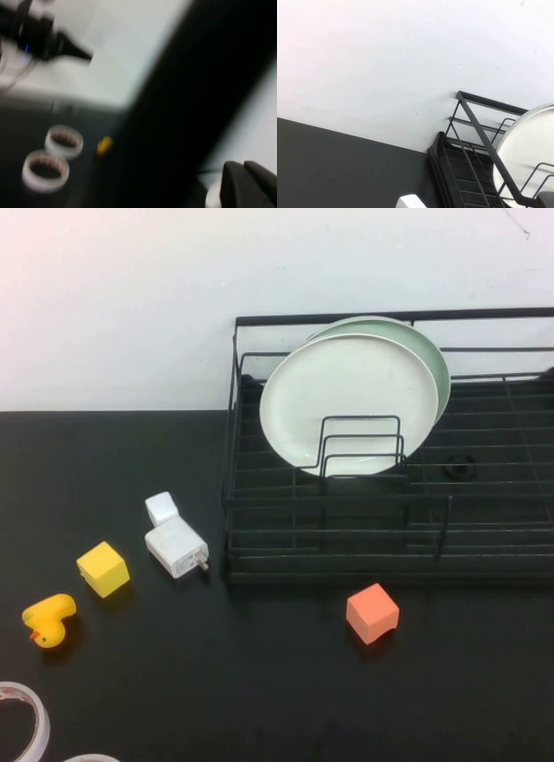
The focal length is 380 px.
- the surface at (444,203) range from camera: 58.6 cm
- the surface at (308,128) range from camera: 65.3 cm
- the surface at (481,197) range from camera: 62.5 cm
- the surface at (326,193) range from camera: 51.8 cm
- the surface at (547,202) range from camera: 10.1 cm
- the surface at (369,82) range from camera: 66.4 cm
